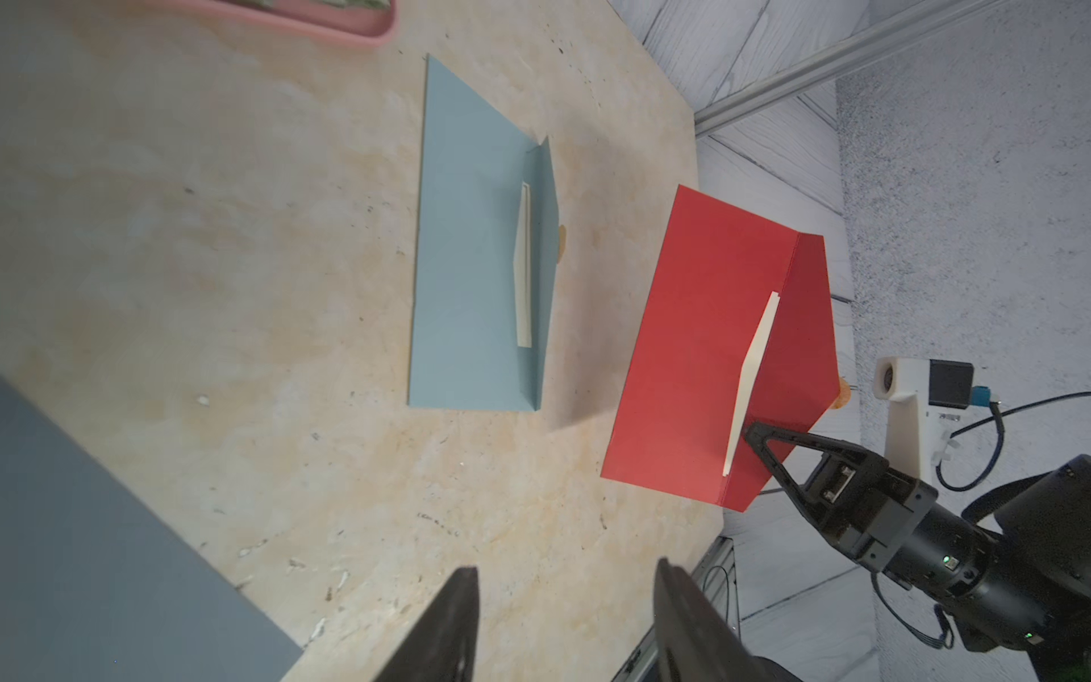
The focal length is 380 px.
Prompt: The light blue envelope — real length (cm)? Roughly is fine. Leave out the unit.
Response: 22

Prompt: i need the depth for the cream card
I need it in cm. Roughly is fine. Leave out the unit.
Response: 29

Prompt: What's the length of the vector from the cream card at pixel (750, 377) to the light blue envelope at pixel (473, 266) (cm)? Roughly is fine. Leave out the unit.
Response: 22

